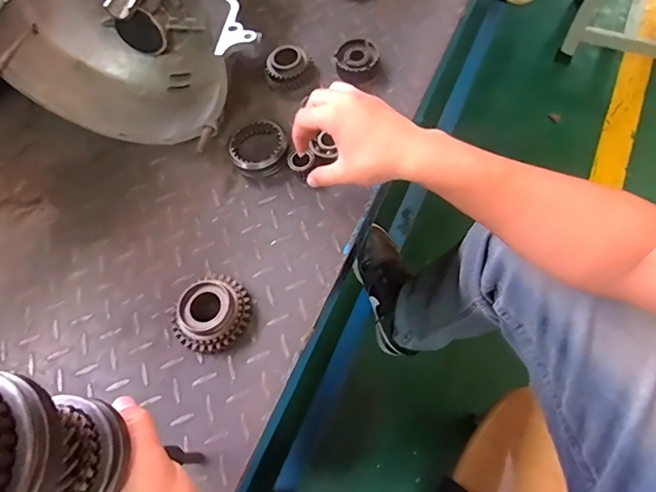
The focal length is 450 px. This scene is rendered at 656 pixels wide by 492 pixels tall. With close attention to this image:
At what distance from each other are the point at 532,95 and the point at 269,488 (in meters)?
1.310

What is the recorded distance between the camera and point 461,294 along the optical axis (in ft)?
1.878

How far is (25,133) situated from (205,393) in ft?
1.428

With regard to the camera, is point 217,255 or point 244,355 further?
point 217,255

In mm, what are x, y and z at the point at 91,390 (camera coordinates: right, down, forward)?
(-226, 138, 445)

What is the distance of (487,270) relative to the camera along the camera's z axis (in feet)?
1.615

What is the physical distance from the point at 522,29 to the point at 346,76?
1.076 metres

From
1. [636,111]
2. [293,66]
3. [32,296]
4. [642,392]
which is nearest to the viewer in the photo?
[642,392]

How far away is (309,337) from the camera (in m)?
0.448

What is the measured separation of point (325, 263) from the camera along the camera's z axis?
0.477m

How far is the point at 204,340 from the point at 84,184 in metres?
0.269

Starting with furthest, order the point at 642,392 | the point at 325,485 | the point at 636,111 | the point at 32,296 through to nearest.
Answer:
the point at 636,111 → the point at 325,485 → the point at 32,296 → the point at 642,392

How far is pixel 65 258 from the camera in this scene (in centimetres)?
52.0

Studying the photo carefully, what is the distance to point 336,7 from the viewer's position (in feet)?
2.076

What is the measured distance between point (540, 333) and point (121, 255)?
1.498 feet

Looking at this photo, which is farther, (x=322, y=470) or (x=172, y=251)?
(x=322, y=470)

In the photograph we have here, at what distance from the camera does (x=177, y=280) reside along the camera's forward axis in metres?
0.490

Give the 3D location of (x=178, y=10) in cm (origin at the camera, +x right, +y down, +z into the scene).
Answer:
(-17.8, -28.2, 55.1)

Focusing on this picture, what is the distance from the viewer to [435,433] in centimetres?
101.5

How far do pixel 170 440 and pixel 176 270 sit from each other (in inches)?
6.70

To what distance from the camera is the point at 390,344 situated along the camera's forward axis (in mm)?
853

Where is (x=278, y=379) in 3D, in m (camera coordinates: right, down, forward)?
(-0.047, 0.126, 0.432)

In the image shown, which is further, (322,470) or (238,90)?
(322,470)
